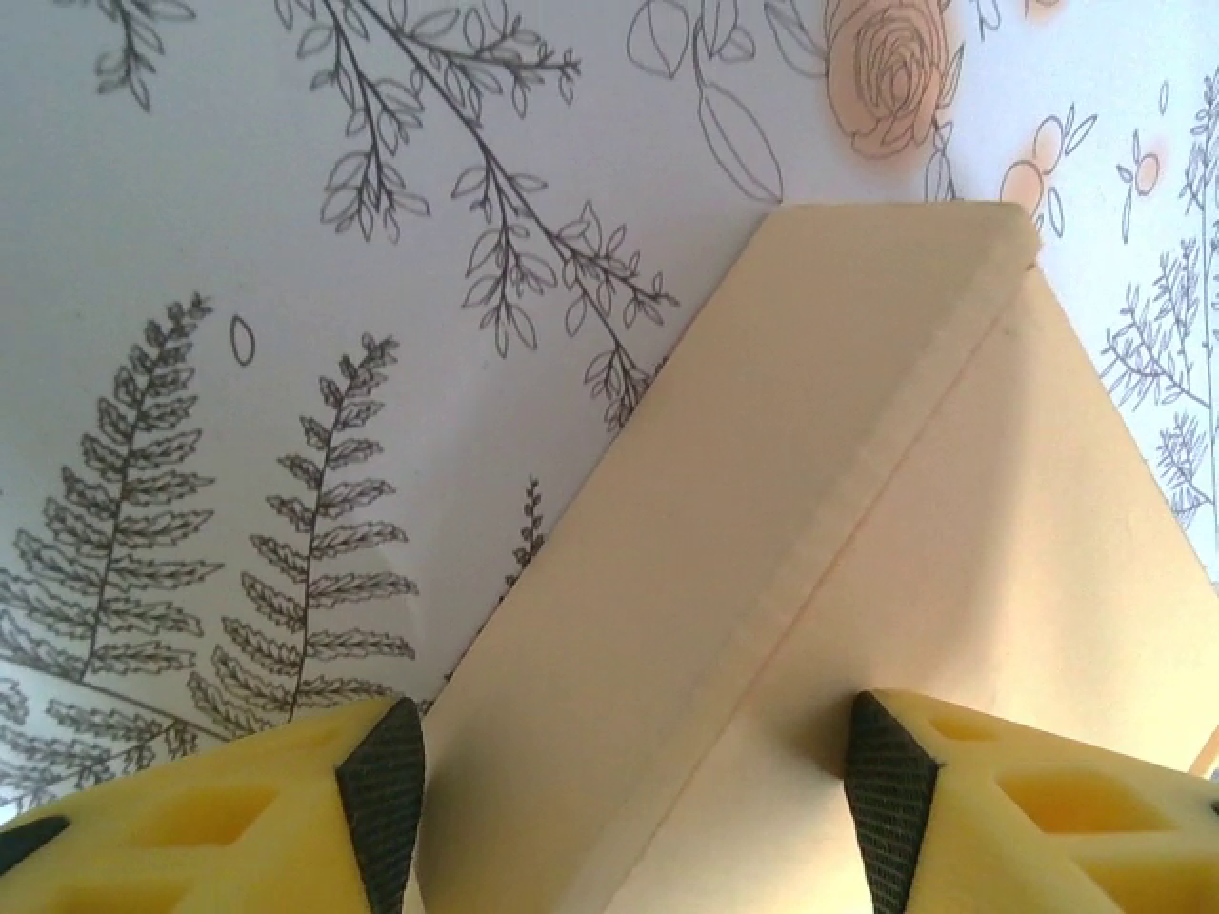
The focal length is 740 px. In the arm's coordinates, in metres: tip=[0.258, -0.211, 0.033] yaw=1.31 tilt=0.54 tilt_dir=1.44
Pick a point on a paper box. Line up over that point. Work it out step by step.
Paper box: pixel (879, 480)
Going straight down, the gripper lands at: (630, 729)
Offset right in the picture ≈ 0.021 m
Offset up in the picture ≈ 0.035 m
Picture right, in the arm's axes = (cos(yaw), sin(yaw)) = (cos(1.31), sin(1.31)) = (0.258, 0.966)
Picture up, in the arm's axes = (-sin(yaw), cos(yaw)) = (-0.966, 0.258)
Move = offset right × picture right + offset up × picture up = 0.021 × (0.258, 0.966) + 0.035 × (-0.966, 0.258) = (-0.028, 0.029) m
Target = tip + move = (0.258, -0.211) + (-0.028, 0.029) = (0.230, -0.182) m
Length of the move = √((-0.028)² + 0.029²) = 0.040 m
Lined up already (within 0.02 m)? 0.040 ≥ 0.02, so no
